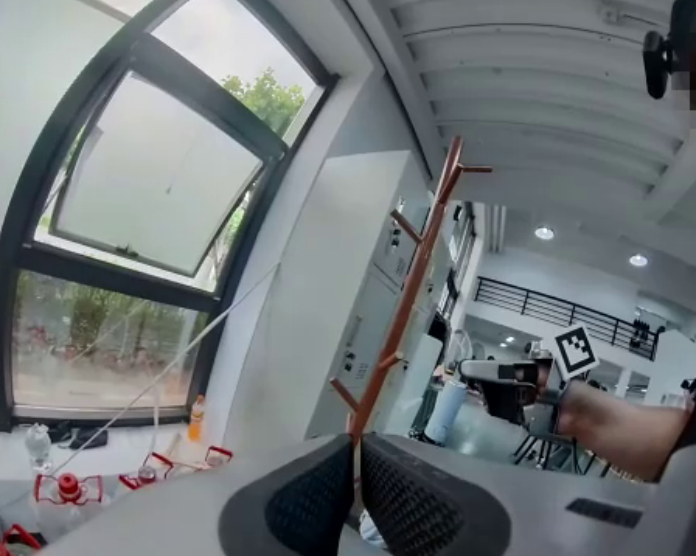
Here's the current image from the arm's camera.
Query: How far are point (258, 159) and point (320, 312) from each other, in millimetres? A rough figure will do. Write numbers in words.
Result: nine hundred eighty-four millimetres
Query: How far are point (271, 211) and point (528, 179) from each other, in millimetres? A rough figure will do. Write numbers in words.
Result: two thousand three hundred twenty-nine millimetres
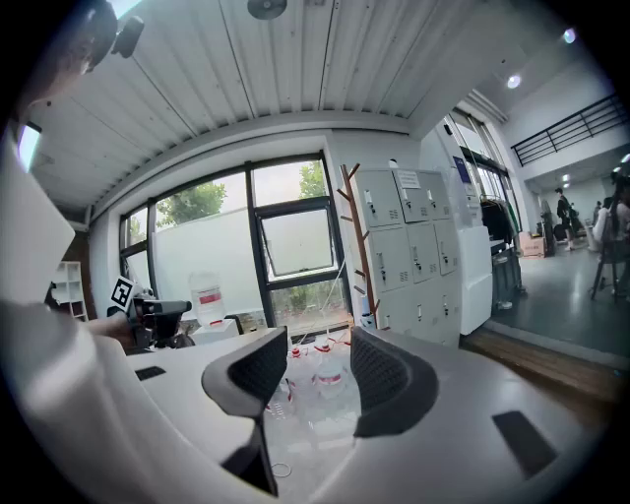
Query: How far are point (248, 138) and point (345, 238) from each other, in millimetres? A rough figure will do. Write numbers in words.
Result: one thousand six hundred thirty-nine millimetres
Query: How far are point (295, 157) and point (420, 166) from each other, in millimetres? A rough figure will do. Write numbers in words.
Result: one thousand seven hundred forty millimetres
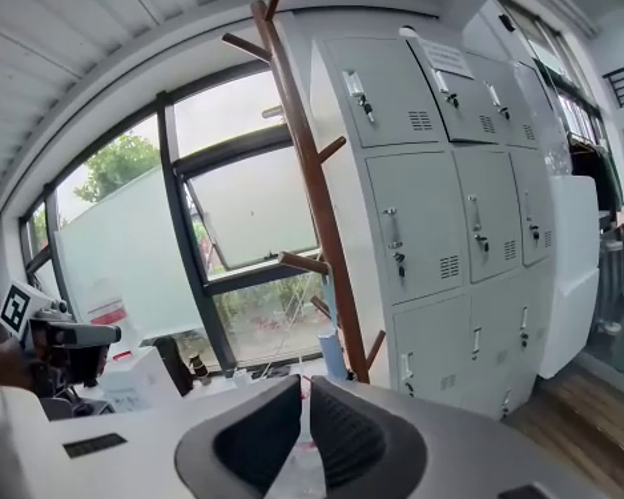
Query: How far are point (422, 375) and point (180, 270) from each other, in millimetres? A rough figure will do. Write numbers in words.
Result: one thousand five hundred sixty-two millimetres
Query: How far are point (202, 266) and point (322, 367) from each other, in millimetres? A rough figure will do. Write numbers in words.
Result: one thousand eighty-two millimetres
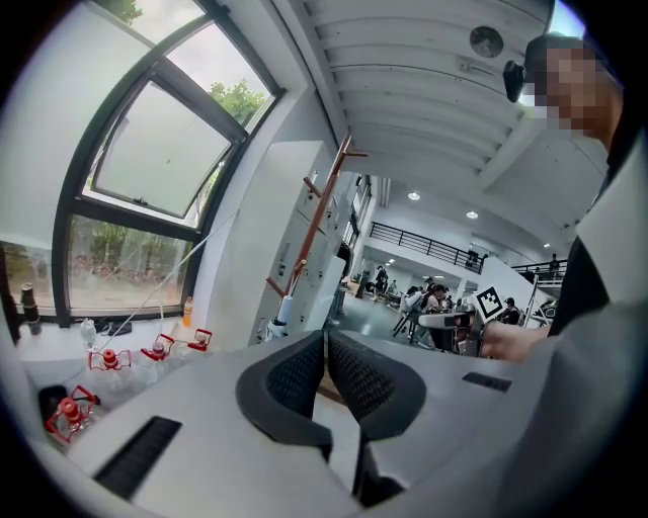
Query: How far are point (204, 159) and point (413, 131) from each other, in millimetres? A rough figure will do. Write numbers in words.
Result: two thousand two hundred seventy-seven millimetres
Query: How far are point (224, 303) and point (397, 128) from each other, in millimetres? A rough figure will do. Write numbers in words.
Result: two thousand five hundred seventy-four millimetres
